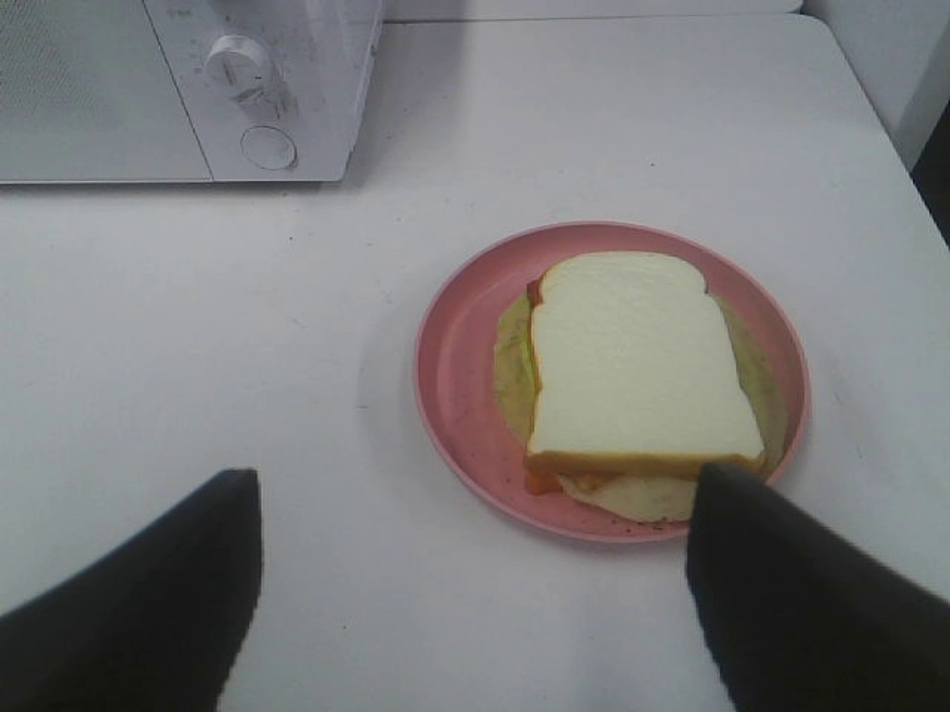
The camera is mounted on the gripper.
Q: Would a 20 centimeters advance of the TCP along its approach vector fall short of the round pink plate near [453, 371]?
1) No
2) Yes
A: 2
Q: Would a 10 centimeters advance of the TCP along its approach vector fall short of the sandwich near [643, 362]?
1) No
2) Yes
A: 2
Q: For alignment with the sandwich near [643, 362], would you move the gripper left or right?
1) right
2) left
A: 1
